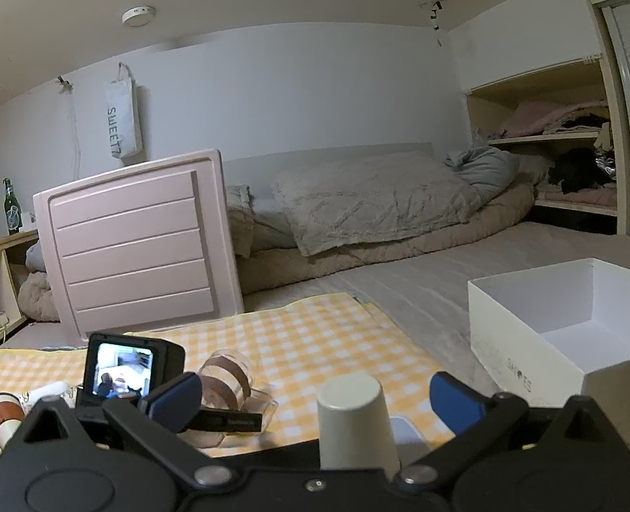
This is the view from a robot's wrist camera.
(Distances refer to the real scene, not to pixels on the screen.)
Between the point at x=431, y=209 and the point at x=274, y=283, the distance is 57.7 centimeters.
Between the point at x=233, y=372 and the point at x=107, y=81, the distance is 136.0 centimeters.
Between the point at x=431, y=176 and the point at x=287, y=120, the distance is 60.7 centimeters.
